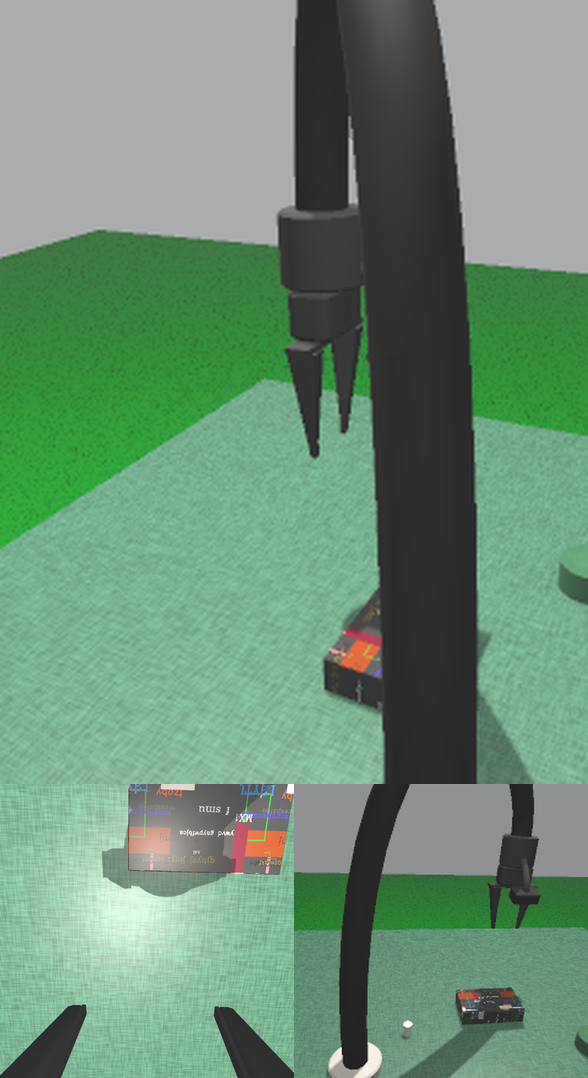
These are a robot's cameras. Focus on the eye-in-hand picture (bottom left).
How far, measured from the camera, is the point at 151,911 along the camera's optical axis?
257mm

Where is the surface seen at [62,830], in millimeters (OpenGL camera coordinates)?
(-81, 97, -234)

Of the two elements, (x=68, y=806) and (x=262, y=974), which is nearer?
(x=68, y=806)

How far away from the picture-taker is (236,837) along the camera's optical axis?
207 millimetres

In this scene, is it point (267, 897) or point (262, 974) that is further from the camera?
point (262, 974)

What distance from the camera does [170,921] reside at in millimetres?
261

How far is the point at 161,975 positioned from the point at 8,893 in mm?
186

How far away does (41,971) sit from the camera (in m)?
0.275

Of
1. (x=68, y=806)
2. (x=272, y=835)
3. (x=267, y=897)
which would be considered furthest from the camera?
(x=267, y=897)

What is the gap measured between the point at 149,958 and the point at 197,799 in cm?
16.2

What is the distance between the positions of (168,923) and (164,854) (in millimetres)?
77

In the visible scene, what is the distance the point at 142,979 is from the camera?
279 millimetres

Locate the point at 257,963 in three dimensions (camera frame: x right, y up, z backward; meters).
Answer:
(0.125, -0.037, -0.275)

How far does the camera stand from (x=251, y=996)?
28.7cm

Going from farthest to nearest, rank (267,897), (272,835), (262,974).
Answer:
1. (262,974)
2. (267,897)
3. (272,835)

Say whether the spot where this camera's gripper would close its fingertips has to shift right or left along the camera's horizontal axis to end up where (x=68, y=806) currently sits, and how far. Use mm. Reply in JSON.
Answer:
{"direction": "left", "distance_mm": 75}

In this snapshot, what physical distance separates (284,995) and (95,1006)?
225mm

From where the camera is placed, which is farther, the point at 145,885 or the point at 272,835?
the point at 145,885

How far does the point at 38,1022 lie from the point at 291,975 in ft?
0.998

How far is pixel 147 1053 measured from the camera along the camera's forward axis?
308 millimetres

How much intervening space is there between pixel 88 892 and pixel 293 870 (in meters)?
0.211

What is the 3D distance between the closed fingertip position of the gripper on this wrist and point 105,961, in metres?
0.178

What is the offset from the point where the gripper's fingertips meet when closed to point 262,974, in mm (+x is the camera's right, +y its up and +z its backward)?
(132, -18, -179)

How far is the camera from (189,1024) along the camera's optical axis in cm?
29.7

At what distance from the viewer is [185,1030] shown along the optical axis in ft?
0.980

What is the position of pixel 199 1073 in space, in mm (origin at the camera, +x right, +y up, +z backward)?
(69, -188, -318)
